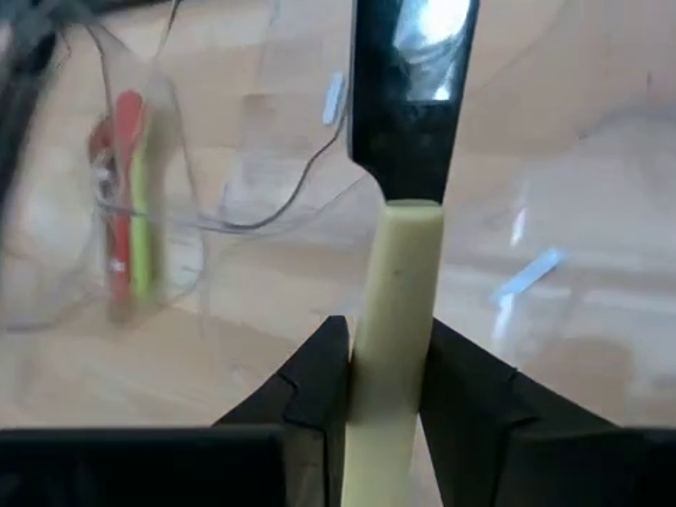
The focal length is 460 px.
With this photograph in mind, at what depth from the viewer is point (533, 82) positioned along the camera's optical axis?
0.285 metres

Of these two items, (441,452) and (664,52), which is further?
(664,52)

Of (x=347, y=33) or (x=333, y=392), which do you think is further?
(x=347, y=33)

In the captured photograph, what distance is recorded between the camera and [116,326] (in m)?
0.412

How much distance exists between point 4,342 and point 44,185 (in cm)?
18.3

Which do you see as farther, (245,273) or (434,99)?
(245,273)

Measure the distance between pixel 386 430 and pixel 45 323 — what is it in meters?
0.490

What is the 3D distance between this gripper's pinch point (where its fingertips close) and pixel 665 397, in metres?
0.188

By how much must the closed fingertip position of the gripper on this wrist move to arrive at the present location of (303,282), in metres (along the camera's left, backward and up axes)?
(0.034, -0.221, -0.001)

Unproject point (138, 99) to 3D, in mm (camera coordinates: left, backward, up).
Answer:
(194, -444, 150)

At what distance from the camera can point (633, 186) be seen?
0.245 meters

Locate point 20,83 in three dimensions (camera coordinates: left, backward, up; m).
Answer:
(0.406, -0.577, 0.217)

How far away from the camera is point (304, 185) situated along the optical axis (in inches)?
13.78

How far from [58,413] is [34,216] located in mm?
237

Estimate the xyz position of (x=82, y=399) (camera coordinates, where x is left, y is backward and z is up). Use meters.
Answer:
(0.234, -0.411, -0.133)

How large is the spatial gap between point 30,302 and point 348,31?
430 mm

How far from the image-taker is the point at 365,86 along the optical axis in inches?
2.99

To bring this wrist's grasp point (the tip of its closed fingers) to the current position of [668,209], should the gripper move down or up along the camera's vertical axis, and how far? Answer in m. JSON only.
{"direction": "up", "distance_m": 0.042}

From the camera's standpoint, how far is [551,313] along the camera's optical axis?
24.9 centimetres

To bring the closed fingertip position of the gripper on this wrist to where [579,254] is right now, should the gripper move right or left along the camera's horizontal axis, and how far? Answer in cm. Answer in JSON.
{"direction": "right", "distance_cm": 12.2}

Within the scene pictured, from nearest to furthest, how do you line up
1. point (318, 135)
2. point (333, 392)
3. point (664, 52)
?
1. point (333, 392)
2. point (664, 52)
3. point (318, 135)

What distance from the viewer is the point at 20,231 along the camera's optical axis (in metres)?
0.532

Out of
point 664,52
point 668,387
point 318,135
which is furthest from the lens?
point 318,135

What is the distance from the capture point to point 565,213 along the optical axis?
258mm

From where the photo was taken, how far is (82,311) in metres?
0.441

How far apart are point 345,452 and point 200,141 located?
0.380 metres

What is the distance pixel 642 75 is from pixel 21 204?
24.59 inches
